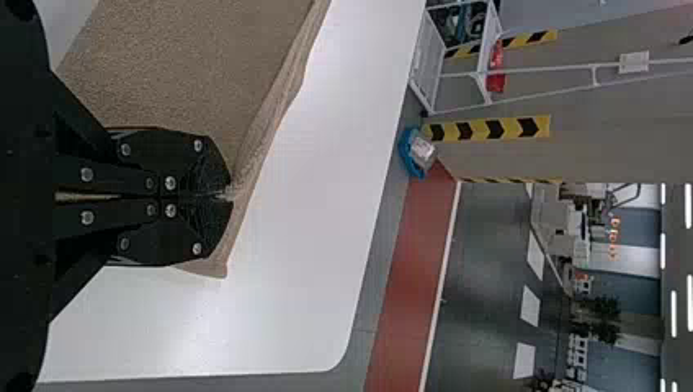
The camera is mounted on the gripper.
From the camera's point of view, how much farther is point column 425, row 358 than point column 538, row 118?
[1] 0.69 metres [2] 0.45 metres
[1]
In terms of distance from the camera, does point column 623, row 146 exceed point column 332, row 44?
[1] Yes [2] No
[1]
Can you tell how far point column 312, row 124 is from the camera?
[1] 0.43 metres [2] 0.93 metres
[1]
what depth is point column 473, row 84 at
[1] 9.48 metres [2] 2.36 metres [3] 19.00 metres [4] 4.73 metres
[2]
